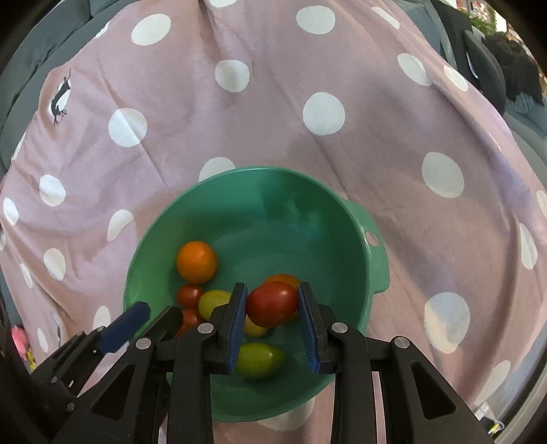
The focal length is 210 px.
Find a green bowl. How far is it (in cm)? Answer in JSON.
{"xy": [266, 221], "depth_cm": 22.5}
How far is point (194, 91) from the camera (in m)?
0.269
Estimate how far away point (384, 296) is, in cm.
18.3
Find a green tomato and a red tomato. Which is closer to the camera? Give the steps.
Green tomato: pixel (259, 359), depth ≈ 14.4 cm
Red tomato: pixel (272, 304), depth ≈ 10.6 cm
Comparison: 10.6 < 14.4
Closer to the camera: red tomato
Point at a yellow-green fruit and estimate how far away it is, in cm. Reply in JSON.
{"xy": [213, 298], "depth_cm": 18.1}
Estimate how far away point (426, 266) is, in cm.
18.4
